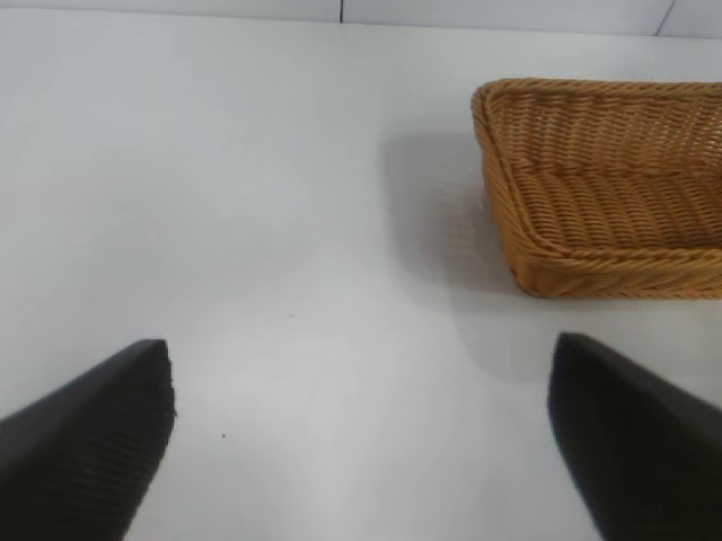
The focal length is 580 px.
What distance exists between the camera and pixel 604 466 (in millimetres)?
103

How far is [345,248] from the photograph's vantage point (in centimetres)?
46.7

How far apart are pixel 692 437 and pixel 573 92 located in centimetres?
45.5

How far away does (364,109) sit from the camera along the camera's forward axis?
0.576 metres

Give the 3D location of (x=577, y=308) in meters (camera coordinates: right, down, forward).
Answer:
(0.160, 0.041, 0.450)

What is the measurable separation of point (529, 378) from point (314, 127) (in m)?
0.301

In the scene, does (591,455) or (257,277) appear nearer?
(591,455)

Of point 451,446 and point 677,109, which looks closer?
point 451,446

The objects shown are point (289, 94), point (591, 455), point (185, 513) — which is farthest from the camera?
point (289, 94)

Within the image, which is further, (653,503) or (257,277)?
(257,277)

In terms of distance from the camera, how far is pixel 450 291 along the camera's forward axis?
0.450 metres

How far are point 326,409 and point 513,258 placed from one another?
0.165 metres

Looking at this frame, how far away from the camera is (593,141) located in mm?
519

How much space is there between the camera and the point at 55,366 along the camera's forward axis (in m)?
0.383

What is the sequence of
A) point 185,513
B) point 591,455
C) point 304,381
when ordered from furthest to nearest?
point 304,381
point 185,513
point 591,455

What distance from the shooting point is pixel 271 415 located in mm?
376

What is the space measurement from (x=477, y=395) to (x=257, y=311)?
0.545ft

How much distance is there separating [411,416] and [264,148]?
27.9 centimetres

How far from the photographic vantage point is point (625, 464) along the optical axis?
0.312 feet

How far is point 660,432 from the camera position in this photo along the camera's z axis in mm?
85

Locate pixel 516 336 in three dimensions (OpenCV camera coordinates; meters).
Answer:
(0.109, 0.060, 0.430)

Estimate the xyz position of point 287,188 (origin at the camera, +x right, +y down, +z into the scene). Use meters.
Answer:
(-0.070, -0.057, 0.502)
